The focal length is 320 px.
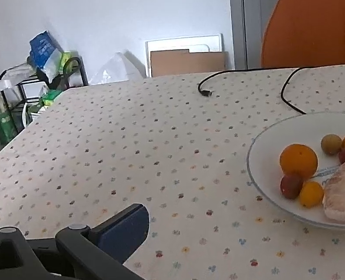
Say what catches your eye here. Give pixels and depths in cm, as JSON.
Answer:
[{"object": "tablecloth", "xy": [155, 155], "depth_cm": 45.6}]

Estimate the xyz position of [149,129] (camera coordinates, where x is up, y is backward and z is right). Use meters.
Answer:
(0.016, -0.519, -0.036)

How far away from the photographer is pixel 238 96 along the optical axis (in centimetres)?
56.0

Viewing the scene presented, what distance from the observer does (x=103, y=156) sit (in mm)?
473

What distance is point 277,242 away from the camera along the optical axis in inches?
11.16

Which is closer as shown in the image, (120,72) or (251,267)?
(251,267)

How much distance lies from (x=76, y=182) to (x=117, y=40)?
1.677 metres

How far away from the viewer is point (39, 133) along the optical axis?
1.918ft

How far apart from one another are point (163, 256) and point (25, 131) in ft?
1.461

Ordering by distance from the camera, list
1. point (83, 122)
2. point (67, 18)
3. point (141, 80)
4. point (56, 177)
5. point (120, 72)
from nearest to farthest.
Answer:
point (56, 177)
point (83, 122)
point (141, 80)
point (120, 72)
point (67, 18)

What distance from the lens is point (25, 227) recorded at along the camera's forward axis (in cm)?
36.9

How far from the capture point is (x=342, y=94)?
0.512m

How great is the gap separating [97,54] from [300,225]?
1951 millimetres

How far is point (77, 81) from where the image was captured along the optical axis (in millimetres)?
2093

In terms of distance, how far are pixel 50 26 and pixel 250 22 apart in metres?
1.315

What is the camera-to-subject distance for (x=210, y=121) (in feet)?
1.658

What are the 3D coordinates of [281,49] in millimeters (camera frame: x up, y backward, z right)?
(229, -751, 264)

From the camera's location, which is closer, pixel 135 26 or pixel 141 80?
pixel 141 80
